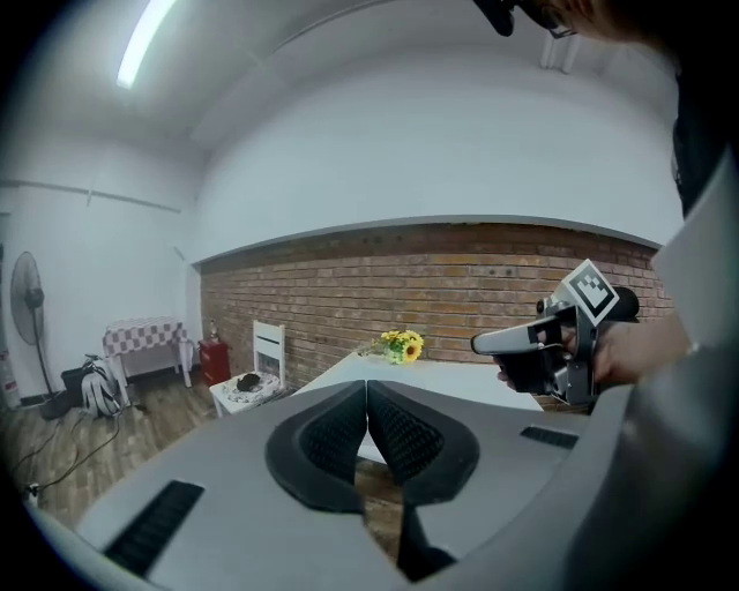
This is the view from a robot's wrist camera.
What distance separates the surface at column 348, row 312 from the camera? In cm, please.
Answer:
98.4 centimeters
Find the distance between the surface at column 407, row 371 and the camera. In cm, please.
Answer:
64.9 centimeters
I want to know how far the surface at column 267, row 346 is from the camera. In cm, please.
Answer:
115.1 centimeters
Looking at this photo, is the surface at column 442, row 159 farther from the camera than the surface at column 274, row 326? Yes or no?
Answer:
No
Checking: how far is the surface at column 260, row 396 from my camera right now? In cm, please.
Answer:
89.4 centimeters
I'd like the distance from the camera to the surface at column 263, row 171. In cm, please.
Answer:
106.9 centimeters
